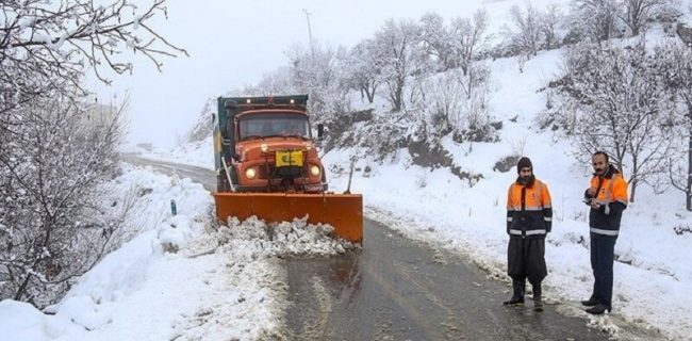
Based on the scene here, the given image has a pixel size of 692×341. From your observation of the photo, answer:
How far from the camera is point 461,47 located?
1080 inches

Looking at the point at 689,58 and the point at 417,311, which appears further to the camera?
the point at 689,58

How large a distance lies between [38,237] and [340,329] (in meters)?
5.96

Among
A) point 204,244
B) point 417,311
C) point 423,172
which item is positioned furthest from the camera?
point 423,172

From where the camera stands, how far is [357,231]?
30.1ft

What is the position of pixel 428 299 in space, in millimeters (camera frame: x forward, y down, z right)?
(6371, 1544, 985)

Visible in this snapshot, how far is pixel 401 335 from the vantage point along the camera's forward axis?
5.25 m

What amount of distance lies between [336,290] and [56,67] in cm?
426

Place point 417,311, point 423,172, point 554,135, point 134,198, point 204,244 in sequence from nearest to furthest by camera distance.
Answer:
point 417,311 → point 204,244 → point 134,198 → point 554,135 → point 423,172

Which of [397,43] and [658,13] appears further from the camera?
[397,43]

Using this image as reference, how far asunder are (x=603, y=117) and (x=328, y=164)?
16545 mm

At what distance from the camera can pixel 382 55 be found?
28.3 metres

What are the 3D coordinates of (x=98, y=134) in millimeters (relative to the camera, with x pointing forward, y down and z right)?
(12406, -829, -5754)

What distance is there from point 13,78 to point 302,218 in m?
5.68

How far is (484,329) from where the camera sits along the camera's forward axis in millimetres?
5359

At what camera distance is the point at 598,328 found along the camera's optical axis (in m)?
5.29

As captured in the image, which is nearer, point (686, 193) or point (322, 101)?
point (686, 193)

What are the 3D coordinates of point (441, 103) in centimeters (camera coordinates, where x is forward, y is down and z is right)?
(2220, -277, 396)

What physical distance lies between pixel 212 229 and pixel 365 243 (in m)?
2.72

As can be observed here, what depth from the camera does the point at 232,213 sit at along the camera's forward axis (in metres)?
9.26

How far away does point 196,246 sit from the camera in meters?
8.42

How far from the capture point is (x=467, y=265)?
7.98m

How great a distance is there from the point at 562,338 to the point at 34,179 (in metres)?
7.93
